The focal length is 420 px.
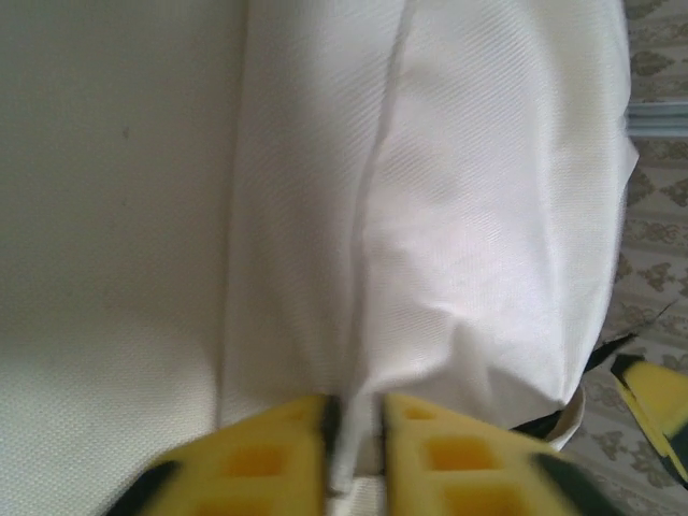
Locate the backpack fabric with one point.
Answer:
(430, 215)

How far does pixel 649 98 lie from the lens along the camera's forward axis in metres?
0.66

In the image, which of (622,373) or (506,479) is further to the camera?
(622,373)

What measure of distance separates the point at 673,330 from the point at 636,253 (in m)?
0.13

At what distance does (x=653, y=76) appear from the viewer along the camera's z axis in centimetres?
60.8

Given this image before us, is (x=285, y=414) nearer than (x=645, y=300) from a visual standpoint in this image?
Yes

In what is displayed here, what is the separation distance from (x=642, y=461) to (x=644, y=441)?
0.03m

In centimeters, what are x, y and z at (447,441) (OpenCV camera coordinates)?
(1.7, 3.1, 7.0)

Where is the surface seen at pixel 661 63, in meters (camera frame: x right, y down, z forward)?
(0.436, -0.271, 0.577)

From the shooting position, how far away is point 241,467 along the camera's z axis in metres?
0.07

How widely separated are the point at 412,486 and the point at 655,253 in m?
0.79

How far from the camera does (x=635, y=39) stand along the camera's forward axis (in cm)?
54.0

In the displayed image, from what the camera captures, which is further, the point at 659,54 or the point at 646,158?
the point at 646,158

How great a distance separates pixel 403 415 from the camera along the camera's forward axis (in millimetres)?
78

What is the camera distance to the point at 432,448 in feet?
0.23

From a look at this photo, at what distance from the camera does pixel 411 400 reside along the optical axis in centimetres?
8.5

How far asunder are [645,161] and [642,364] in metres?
0.60

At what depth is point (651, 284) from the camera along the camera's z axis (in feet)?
2.18
